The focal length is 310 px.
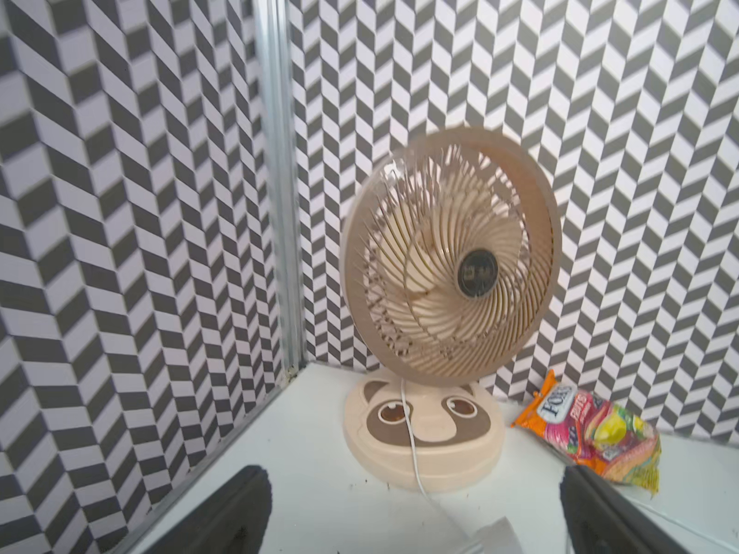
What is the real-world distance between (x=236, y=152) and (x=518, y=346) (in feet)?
1.378

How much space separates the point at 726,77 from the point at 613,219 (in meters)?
0.166

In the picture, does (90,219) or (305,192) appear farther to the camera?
(305,192)

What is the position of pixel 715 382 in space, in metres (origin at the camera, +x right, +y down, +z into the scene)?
(0.479, 0.136, 0.397)

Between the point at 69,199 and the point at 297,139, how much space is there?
28.0 centimetres

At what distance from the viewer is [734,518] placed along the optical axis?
30.1 cm

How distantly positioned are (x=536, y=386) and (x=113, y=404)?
531 millimetres

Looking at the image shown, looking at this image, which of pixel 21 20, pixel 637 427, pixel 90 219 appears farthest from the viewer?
pixel 637 427

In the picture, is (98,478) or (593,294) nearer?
(98,478)

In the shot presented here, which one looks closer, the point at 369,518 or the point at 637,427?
the point at 369,518

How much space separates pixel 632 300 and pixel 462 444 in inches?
11.84

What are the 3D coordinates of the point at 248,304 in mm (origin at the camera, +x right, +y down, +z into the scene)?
(-178, 39, 472)

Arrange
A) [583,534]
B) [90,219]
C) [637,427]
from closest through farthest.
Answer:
[583,534], [90,219], [637,427]

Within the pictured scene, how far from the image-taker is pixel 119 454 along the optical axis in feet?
1.014

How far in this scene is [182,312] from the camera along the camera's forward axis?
1.191 ft

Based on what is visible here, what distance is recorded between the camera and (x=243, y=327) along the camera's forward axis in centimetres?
46.7

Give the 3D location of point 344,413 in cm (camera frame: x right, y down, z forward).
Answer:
(-3.4, 18.3, 43.9)

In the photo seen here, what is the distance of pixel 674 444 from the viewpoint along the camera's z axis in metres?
0.396

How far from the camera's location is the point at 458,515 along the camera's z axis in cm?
30.4

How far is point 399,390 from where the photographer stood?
43.7 centimetres

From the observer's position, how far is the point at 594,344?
0.432 metres

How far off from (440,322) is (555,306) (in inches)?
8.95

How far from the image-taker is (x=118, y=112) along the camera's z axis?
0.283m
